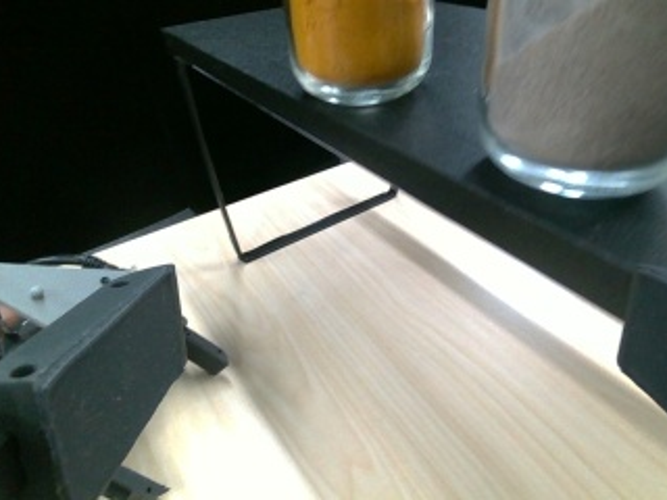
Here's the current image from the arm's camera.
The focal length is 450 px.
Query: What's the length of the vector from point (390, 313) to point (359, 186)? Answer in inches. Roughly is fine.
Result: 8 inches.
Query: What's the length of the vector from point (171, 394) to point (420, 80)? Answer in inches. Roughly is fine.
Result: 9 inches.
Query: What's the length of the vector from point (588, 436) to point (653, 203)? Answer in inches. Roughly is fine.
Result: 7 inches.
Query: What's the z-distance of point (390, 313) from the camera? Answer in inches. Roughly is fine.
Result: 13 inches.
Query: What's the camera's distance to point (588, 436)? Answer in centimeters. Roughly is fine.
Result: 24 centimeters.
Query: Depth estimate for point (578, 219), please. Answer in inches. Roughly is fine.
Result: 5 inches.
